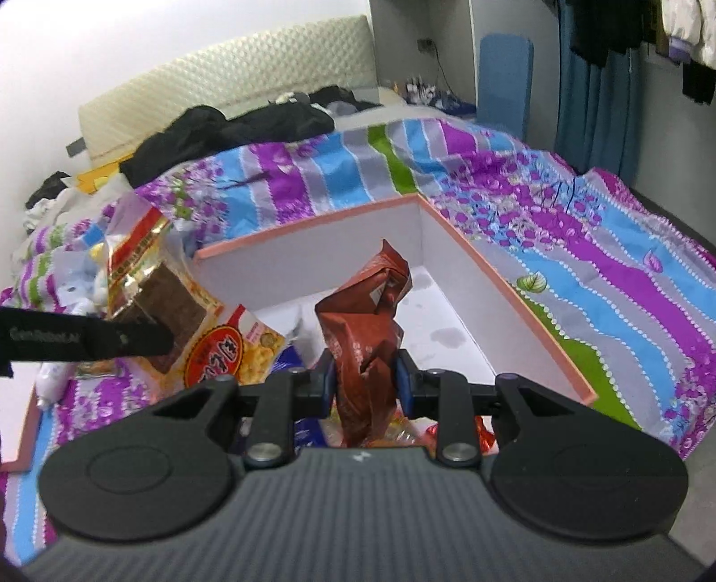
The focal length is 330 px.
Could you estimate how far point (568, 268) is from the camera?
42.9 cm

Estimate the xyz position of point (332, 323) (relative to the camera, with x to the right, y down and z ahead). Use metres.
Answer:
(-0.013, 0.018, 0.134)

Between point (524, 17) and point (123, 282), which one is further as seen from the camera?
point (524, 17)

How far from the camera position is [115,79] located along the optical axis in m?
1.288

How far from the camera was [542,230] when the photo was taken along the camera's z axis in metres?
0.512

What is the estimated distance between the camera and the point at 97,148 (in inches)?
55.70

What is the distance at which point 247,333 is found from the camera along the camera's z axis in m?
0.237

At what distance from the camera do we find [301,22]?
1500 millimetres

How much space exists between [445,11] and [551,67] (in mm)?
790

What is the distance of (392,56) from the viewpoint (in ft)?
5.680

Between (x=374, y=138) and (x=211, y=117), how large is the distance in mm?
639

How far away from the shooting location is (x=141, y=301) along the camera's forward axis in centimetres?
16.6

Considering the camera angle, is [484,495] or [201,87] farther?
[201,87]

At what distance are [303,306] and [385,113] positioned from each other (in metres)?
0.835

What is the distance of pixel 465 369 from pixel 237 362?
9.37 inches

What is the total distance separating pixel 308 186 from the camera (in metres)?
0.678

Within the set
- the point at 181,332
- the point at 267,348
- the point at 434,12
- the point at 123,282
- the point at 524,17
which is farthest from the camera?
the point at 434,12

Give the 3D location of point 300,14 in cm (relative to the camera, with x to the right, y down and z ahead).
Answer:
(-37.1, -154.2, 146.9)

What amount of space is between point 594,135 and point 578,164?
270mm

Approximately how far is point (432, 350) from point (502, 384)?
29.4 centimetres

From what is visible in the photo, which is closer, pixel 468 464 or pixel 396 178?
pixel 468 464

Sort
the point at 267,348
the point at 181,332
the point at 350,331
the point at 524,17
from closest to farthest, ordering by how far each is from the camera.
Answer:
the point at 350,331 → the point at 181,332 → the point at 267,348 → the point at 524,17

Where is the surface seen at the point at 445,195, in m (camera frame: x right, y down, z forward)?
(0.164, -0.165, 0.646)
